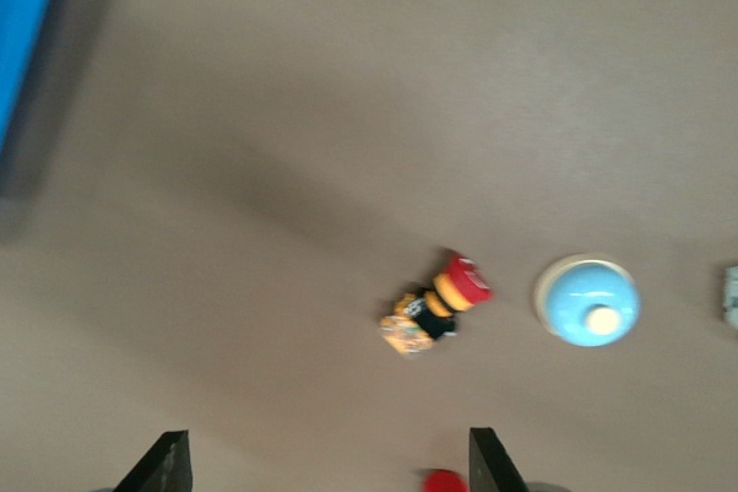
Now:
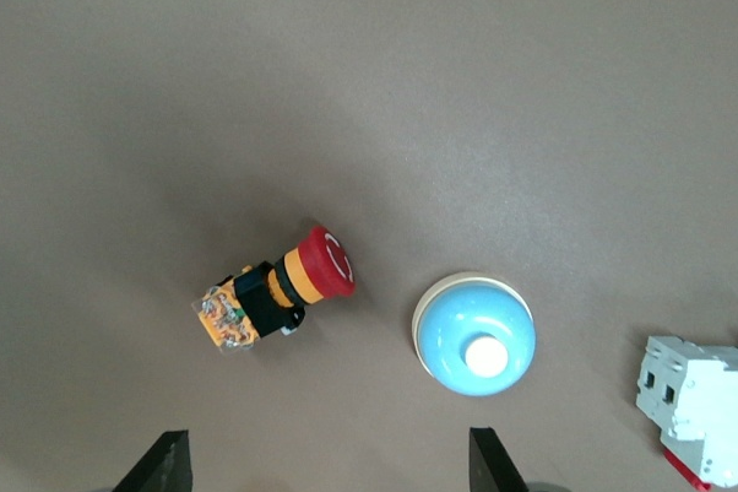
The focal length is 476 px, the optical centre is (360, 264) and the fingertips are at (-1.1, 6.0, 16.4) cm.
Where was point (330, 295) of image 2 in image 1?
[475, 301]
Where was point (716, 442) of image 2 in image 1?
out of view
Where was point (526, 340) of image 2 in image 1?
[630, 298]
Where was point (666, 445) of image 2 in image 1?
out of view
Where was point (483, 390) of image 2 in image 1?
[604, 341]
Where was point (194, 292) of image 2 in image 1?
[370, 319]
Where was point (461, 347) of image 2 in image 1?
[581, 317]
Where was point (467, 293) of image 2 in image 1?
[577, 276]
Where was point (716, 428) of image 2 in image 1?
out of view
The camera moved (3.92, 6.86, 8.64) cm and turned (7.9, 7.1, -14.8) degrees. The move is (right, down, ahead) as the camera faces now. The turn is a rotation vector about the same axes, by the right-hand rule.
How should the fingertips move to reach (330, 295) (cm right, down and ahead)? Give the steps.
Same point in image 1: (475, 301)
Lens distortion: small
With the camera's turn undone = (475, 301) rotated by (-7.9, -7.1, 14.8) degrees = (395, 387)
Parallax in y = 387 - 295 = 92 px
Pixels from centre = 387 - 264 = 123 px
Depth = (focal length × move down - pixels from centre × move ahead) / parallax = (476 × 6.86 - 123 × 8.64) / 92 = (3265.36 - 1062.72) / 92 = 2202.64 / 92 = 23.9 cm
Right of the camera = (x - centre x) × depth / focal length = (330 - 360) × 23.9 / 476 = -1.5 cm
Down from the camera = (y - centre y) × depth / focal length = (295 - 264) × 23.9 / 476 = 1.6 cm
From the fingertips = (right, down, depth) - fingertips = (-1.5, 1.6, 23.9) - (-1.1, 6.0, 16.4) = (-0.4, -4.4, 7.5) cm
Between the fingers? no
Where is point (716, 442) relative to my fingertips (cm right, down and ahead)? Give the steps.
Same point in image 1: out of view, so can't triangulate
Estimated depth ≈ 23.5 cm
Right of the camera ≈ 17.8 cm
Down from the camera ≈ 8.9 cm
From the fingertips = (right, down, depth) - fingertips = (17.8, 8.9, 23.5) - (-1.1, 6.0, 16.4) = (18.9, 2.9, 7.1) cm
Between the fingers? no
